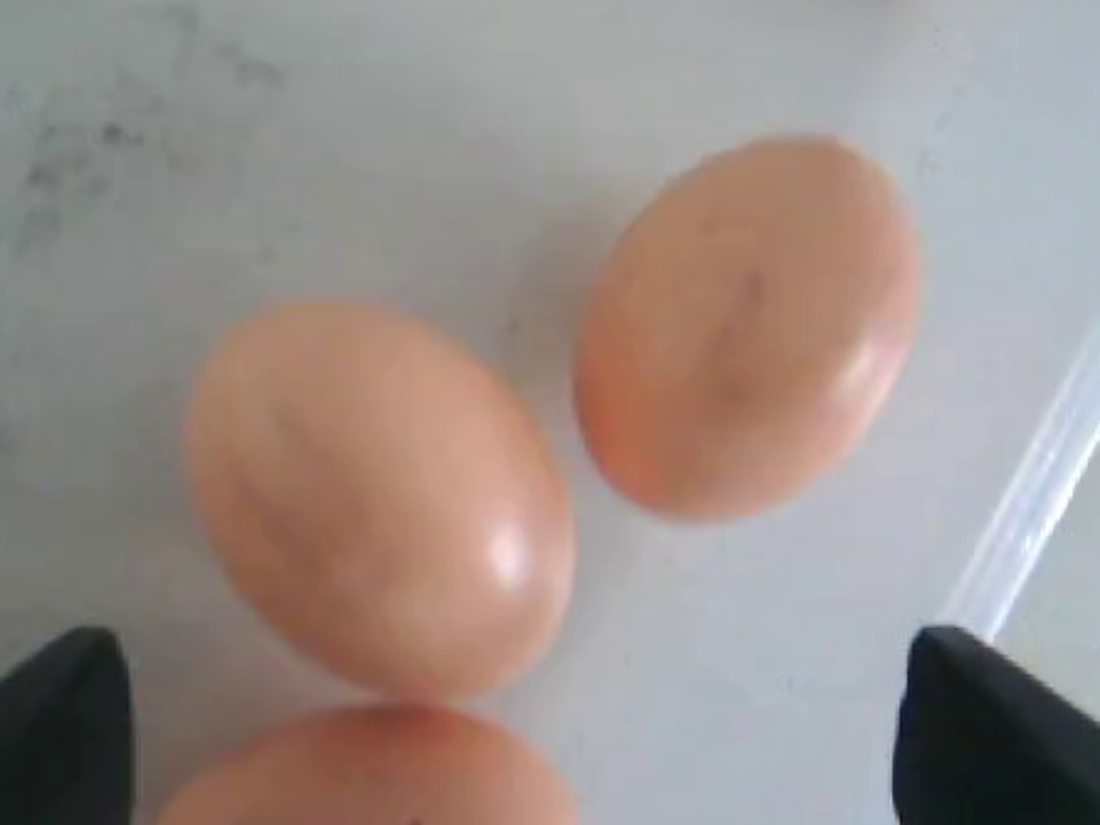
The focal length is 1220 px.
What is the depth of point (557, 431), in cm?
18.9
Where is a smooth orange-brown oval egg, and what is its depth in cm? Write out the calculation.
Pixel: (381, 490)
Opposite edges: (215, 349), (545, 647)
Size in pixels = √((545 - 215)² + (647 - 349)²) = 445 px
Real size ≈ 5.5 cm
Distance = focal length · real size / size in pixels = 1220 · 5.5 / 445 = 15.1 cm
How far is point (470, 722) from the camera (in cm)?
16.9
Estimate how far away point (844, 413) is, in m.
0.154
